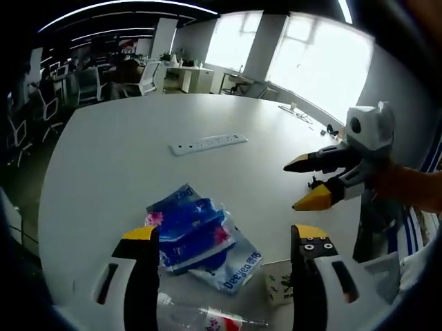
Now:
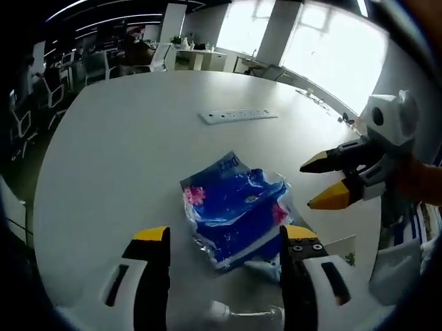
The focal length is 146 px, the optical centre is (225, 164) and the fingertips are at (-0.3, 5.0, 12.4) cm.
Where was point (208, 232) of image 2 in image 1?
[160, 245]
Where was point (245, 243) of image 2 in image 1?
[189, 255]
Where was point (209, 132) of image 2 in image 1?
[176, 163]
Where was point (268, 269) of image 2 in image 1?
[208, 278]
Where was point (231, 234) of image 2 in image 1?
[180, 248]
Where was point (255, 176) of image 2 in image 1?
[203, 205]
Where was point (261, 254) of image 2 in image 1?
[206, 265]
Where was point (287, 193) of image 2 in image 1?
[227, 219]
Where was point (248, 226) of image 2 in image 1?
[192, 243]
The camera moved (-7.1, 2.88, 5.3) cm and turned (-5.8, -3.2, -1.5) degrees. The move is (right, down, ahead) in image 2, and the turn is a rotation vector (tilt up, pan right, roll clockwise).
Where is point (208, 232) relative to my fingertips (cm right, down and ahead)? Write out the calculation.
In image 1: (160, 245)
Lens distortion: too large to triangulate
Depth: about 13.5 cm
Right of the camera: about -1.7 cm
Down from the camera: about 6.9 cm
Offset = (right, down, depth) - fingertips = (-1.7, 6.9, 13.5) - (-0.3, 5.0, 12.4) = (-1.4, 1.9, 1.1) cm
Would the fingertips close on that exact spot? no
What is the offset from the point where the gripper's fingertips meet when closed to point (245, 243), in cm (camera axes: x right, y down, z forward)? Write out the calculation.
In image 1: (189, 255)
Lens distortion: too large to triangulate
Depth: about 15.0 cm
Right of the camera: about 2.4 cm
Down from the camera: about 9.2 cm
Offset = (right, down, depth) - fingertips = (2.4, 9.2, 15.0) - (-0.3, 5.0, 12.4) = (2.7, 4.2, 2.6) cm
Would the fingertips close on that exact spot? no
